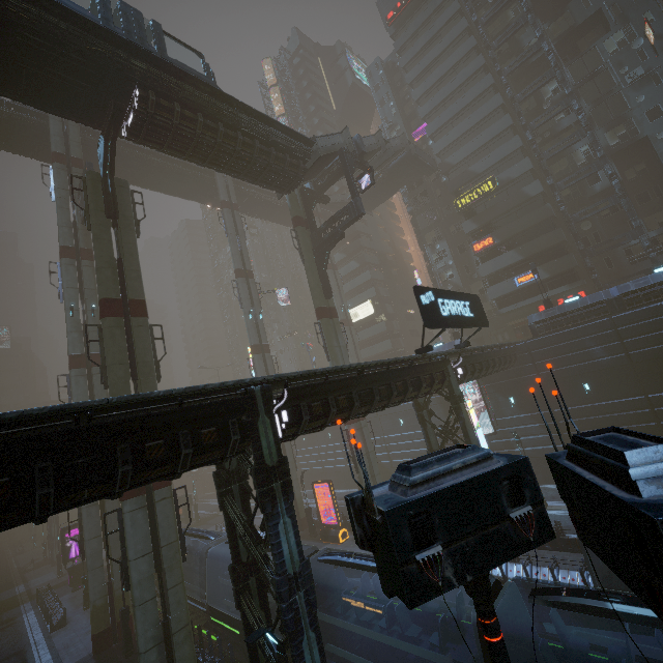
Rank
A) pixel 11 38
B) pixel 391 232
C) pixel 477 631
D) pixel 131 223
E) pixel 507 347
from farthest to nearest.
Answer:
pixel 391 232 → pixel 507 347 → pixel 131 223 → pixel 11 38 → pixel 477 631

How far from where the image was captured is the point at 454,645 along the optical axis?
10031mm

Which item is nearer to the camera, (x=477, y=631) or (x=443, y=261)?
(x=477, y=631)

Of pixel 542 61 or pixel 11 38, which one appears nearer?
pixel 11 38

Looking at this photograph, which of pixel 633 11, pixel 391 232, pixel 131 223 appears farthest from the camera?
pixel 391 232

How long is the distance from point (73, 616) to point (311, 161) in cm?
4113

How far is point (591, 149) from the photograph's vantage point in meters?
35.5

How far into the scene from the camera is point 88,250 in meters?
27.4

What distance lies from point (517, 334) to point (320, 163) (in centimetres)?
3061

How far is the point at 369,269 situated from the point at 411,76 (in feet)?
90.8

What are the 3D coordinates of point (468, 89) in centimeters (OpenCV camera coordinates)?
(1720, -3030, 4153)

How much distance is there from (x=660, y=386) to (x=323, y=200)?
3102 cm

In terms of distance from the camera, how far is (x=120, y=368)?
16875 millimetres

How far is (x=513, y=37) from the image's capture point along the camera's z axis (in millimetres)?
40344

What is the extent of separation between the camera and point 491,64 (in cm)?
4212

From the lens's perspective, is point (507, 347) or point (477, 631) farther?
point (507, 347)

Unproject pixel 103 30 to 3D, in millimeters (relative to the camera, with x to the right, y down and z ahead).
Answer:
(-10605, -13972, 15391)

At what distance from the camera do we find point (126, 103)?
1802cm

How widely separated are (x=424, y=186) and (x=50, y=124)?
41939mm

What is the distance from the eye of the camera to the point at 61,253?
26.1 metres

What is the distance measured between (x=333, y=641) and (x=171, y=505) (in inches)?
370

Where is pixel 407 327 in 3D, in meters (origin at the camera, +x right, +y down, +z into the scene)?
(13.23, -0.63, 57.59)

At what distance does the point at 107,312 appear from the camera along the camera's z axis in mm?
17281
